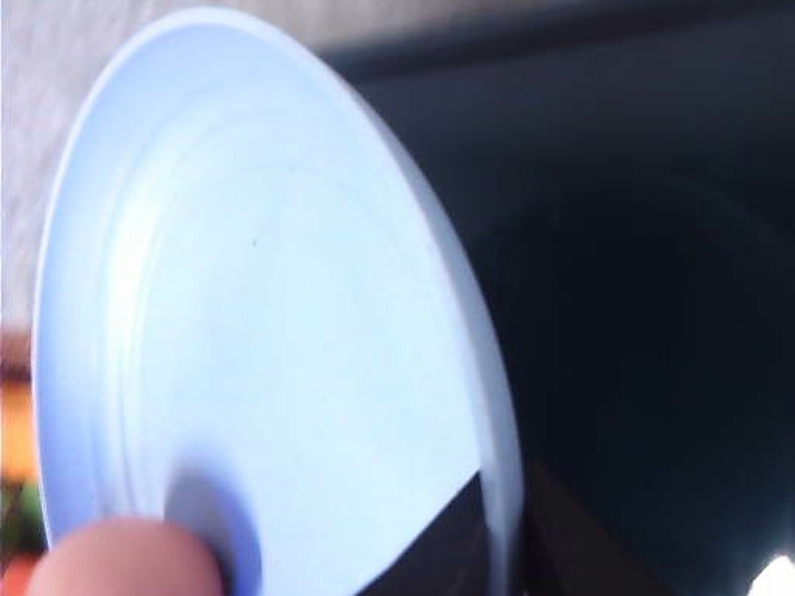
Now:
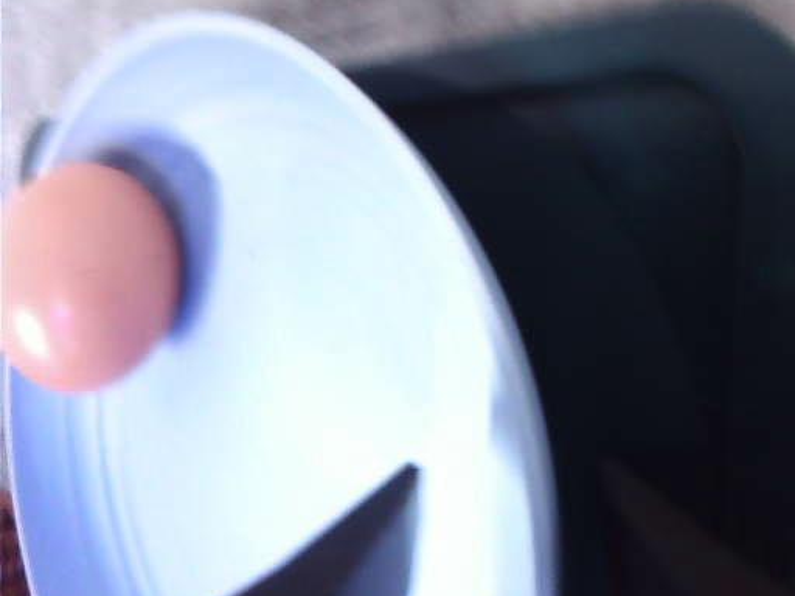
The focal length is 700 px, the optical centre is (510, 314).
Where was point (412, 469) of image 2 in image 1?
on the gripper
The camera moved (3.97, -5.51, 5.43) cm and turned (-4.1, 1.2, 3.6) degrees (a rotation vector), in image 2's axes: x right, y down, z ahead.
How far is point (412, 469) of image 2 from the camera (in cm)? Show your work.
Match in image 1: it moves with the camera, so can't triangulate
Depth ≈ 12.0 cm
